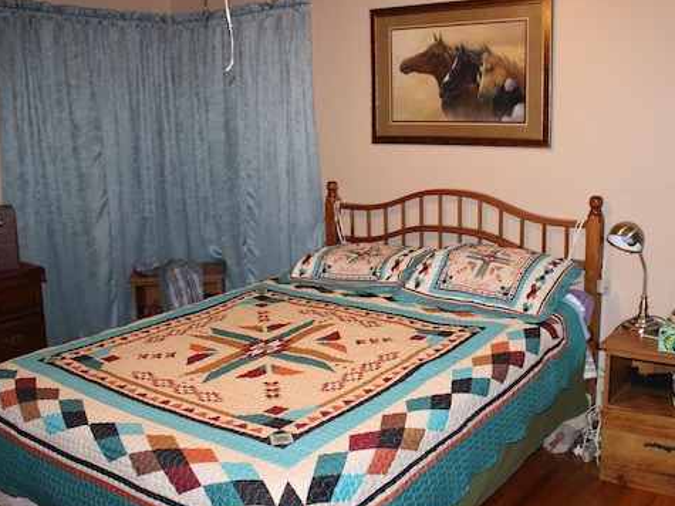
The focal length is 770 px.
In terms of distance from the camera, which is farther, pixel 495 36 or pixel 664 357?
pixel 495 36

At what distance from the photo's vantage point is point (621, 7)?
3183 mm

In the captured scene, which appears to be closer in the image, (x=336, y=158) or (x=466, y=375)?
(x=466, y=375)

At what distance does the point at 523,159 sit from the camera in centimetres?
356

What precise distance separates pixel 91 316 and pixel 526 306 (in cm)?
260

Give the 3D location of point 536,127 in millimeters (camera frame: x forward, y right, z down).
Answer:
(3477, 916, -579)

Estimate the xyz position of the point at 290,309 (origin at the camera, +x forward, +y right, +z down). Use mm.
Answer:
(3373, -205, 246)

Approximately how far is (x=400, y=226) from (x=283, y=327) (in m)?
1.17

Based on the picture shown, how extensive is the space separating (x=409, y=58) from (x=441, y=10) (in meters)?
0.29

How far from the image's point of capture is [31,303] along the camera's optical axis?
3911mm

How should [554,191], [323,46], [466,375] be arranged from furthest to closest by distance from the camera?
[323,46], [554,191], [466,375]

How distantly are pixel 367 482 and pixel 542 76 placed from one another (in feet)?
7.05

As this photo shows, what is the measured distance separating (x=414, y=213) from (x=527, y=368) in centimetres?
138

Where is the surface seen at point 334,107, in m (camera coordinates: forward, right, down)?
(4.21, -0.01, -0.80)

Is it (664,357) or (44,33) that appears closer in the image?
(664,357)

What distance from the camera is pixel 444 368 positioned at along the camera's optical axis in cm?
258

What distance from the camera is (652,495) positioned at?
296 centimetres

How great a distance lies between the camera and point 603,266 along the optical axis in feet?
11.2

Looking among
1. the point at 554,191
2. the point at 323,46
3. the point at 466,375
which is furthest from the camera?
the point at 323,46

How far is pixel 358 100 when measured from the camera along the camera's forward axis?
13.5 ft

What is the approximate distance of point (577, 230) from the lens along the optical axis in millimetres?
3426

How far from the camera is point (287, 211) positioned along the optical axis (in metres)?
4.37

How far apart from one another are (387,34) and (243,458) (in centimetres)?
254
